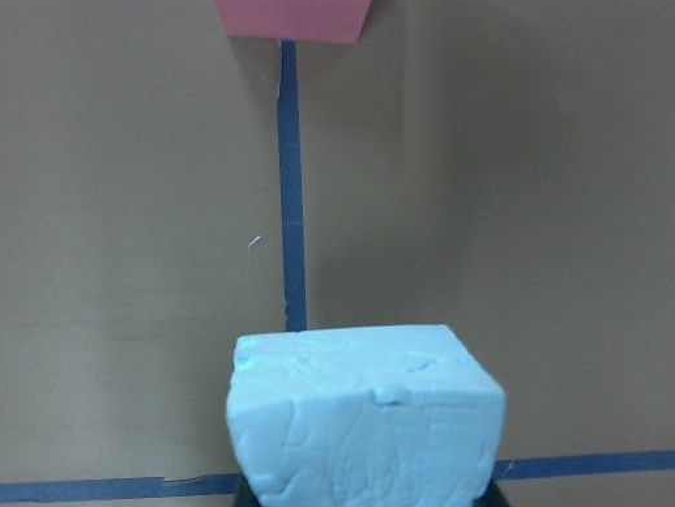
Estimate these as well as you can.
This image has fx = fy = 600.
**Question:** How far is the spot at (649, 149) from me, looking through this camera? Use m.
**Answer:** around 0.30 m

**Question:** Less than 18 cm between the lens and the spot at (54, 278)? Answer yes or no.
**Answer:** no

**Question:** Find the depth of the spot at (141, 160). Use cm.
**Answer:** around 28 cm

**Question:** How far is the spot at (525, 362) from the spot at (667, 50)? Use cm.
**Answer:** around 16 cm

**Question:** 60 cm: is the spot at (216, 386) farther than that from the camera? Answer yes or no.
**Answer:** no

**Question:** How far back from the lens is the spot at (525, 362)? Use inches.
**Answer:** around 12 in

